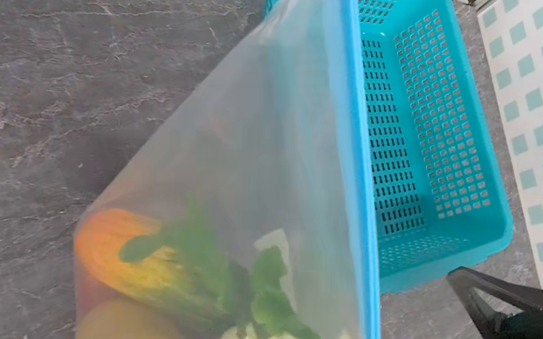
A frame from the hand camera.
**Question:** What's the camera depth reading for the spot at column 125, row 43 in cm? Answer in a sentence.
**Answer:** The camera's distance to the spot at column 125, row 43 comes out to 46.8 cm.

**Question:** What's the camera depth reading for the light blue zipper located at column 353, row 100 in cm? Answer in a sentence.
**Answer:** The camera's distance to the light blue zipper located at column 353, row 100 comes out to 9.2 cm.

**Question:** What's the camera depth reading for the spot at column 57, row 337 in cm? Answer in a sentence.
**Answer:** The camera's distance to the spot at column 57, row 337 comes out to 38.6 cm.

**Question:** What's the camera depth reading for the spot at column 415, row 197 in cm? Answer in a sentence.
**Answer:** The camera's distance to the spot at column 415, row 197 comes out to 55.6 cm.

